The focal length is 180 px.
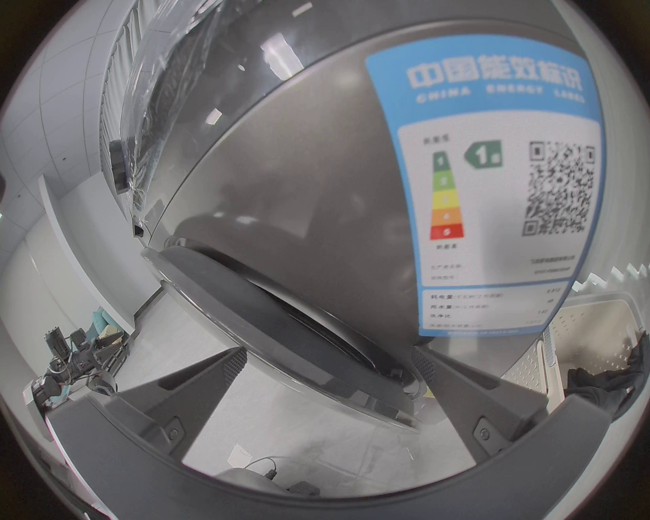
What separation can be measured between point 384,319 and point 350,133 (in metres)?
0.08

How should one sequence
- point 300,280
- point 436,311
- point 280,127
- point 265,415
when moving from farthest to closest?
point 265,415
point 300,280
point 436,311
point 280,127

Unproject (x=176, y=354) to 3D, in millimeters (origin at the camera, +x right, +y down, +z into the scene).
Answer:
(-1202, 769, 1050)

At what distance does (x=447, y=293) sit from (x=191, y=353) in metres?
1.57

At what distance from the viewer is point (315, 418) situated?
0.50 meters

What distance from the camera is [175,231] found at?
130mm

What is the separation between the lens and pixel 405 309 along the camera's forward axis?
74 mm

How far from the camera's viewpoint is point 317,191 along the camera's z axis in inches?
2.12

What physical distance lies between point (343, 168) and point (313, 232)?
27mm

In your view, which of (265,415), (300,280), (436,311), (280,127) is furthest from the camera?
(265,415)

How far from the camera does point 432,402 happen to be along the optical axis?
173mm

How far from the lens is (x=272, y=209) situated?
67mm

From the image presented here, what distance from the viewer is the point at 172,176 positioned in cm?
7.8

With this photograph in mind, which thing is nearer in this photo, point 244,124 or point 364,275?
point 244,124

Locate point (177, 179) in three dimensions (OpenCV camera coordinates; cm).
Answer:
(-8.5, -4.7, 7.8)

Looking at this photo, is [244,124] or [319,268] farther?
[319,268]

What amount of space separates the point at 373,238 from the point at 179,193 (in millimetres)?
116

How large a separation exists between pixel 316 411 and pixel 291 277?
691 mm

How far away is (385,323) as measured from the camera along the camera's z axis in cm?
8.7

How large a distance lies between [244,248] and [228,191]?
3.6 centimetres

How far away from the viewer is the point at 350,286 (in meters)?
0.08

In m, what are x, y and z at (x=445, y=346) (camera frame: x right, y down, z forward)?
(0.066, 0.048, 0.080)

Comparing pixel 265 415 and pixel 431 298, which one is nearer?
pixel 431 298
